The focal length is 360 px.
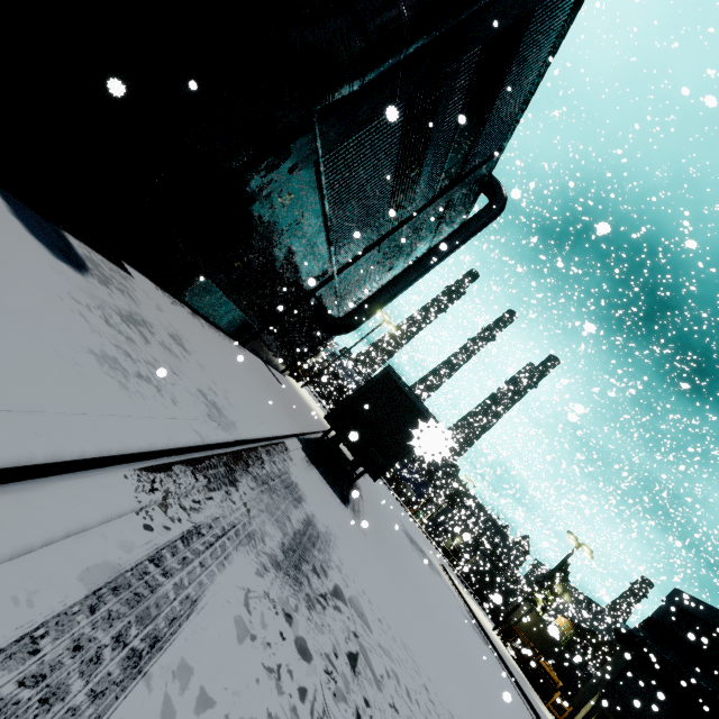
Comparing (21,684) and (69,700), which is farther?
(69,700)

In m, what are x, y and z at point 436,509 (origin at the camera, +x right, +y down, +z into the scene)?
(11.77, 22.93, 54.97)

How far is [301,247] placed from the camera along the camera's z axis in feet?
39.4

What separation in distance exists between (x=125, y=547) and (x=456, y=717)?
7.13 meters

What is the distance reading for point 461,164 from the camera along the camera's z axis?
51.7 ft

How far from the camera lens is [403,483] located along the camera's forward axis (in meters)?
61.2

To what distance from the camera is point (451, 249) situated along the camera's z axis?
19.0 meters

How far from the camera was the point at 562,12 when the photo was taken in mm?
11102

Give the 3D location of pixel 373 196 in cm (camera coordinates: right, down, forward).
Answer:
(49, -567, 1246)

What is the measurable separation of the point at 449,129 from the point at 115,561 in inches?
564

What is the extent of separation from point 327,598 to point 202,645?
291cm

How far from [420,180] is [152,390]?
13.2 meters

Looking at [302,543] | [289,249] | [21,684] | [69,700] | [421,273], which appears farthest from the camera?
[421,273]

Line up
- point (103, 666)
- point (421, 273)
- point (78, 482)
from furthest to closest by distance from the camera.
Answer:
point (421, 273)
point (78, 482)
point (103, 666)

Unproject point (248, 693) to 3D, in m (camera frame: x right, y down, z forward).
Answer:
(-0.80, 2.41, 2.59)

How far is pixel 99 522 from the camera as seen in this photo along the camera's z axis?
242 centimetres

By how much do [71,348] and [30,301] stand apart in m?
0.53

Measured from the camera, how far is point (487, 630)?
22.6 metres

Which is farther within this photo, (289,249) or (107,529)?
(289,249)

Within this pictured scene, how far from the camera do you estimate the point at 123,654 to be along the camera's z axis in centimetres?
200

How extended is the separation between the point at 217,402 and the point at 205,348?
2.63m

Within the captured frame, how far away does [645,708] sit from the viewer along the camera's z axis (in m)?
18.8

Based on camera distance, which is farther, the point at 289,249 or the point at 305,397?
the point at 305,397
